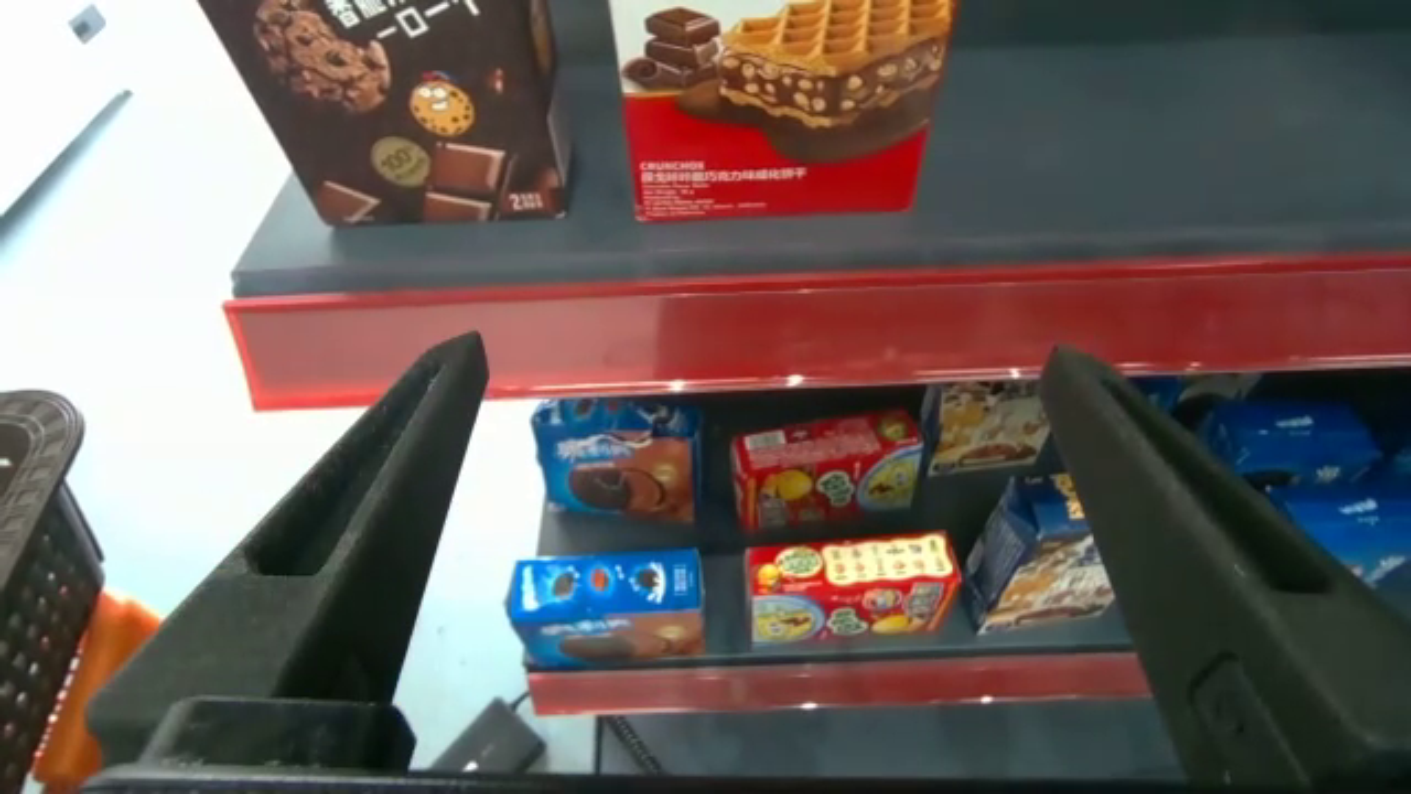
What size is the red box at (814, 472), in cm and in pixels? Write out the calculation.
Physical span ~ 15.2 cm
Endpoints: (735, 484), (921, 456)
Apparent span = sqrt((921 - 735)**2 + (484 - 456)**2) = 188 px
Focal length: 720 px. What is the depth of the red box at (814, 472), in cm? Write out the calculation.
Distance from the camera = focal length * physical span / apparent span = 720 * 15.2 / 188 = 58.2 cm
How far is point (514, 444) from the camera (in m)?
1.328
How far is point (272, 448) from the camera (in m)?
1.383
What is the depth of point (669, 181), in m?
0.232
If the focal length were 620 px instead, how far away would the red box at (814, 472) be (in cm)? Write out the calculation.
Distance from the camera = focal length * physical span / apparent span = 620 * 15.2 / 188 = 50.1 cm
